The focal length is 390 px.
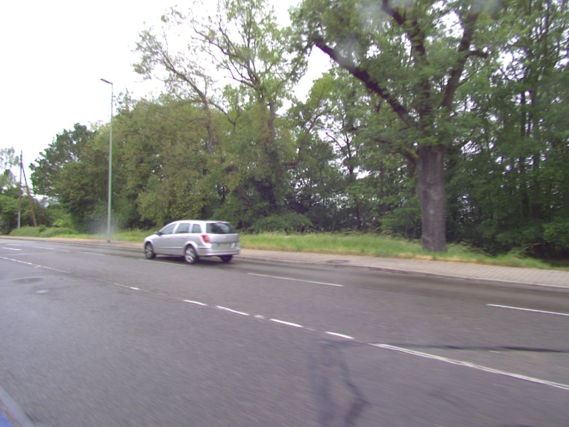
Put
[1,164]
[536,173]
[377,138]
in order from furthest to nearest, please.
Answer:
[1,164], [536,173], [377,138]

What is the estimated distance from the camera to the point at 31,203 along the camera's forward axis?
50.1 metres

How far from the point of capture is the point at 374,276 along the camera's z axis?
35.9 ft

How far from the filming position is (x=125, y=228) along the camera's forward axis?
41341 millimetres

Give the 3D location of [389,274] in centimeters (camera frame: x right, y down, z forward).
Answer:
(295, 166, 1084)

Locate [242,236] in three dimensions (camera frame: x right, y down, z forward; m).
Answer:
(-1.39, 0.73, 12.90)

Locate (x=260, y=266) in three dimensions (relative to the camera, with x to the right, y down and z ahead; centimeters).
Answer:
(-85, 179, 1358)

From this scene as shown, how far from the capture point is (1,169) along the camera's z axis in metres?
58.5

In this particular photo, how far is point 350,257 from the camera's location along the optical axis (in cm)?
1451

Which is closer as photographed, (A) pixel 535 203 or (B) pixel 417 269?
(B) pixel 417 269

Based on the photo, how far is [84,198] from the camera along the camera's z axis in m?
44.5

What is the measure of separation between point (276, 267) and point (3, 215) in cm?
4773

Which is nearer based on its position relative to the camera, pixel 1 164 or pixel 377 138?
pixel 377 138

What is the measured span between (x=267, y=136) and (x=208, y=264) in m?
19.3

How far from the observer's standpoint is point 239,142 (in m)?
29.5

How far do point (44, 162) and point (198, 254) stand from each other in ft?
158

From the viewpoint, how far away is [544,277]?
9.43 metres

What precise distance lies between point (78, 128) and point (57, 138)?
2.94 metres

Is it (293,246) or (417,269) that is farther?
(293,246)

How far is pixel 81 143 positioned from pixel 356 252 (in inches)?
1946

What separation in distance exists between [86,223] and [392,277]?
41479 mm

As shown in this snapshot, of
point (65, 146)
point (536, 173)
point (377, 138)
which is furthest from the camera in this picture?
point (65, 146)

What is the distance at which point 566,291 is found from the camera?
26.3ft
